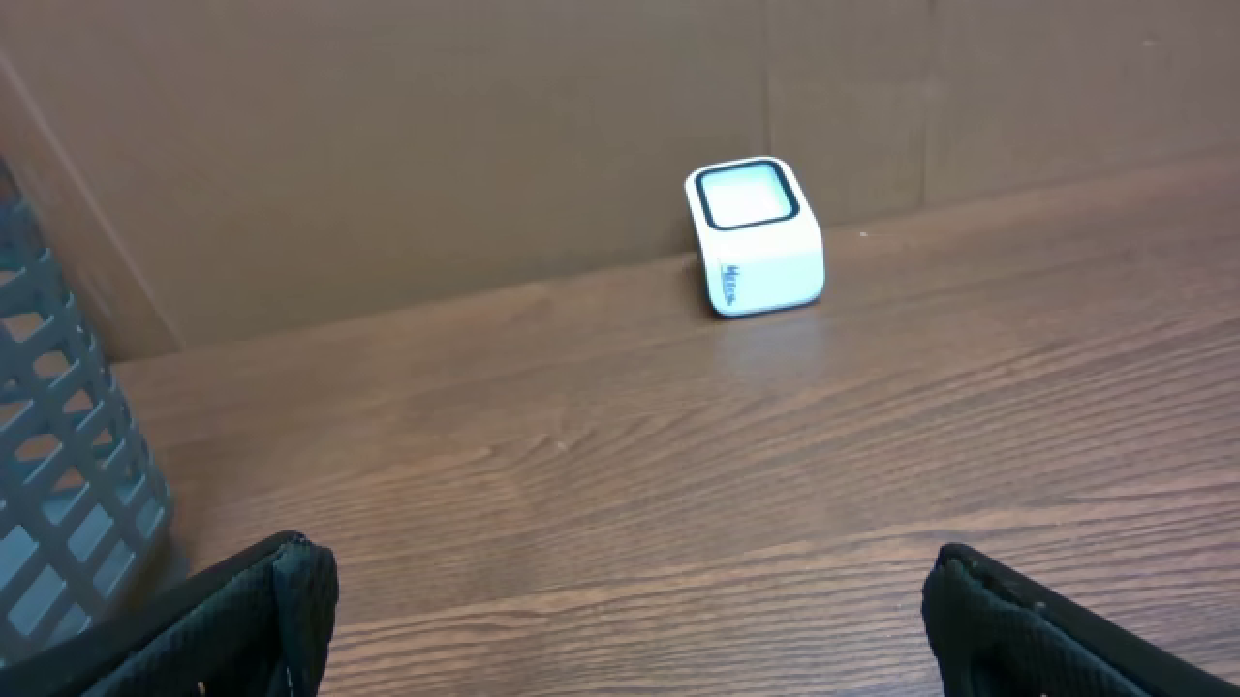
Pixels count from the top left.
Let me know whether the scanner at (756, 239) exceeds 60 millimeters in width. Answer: yes
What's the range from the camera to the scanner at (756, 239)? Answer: Close to 18.6 inches.
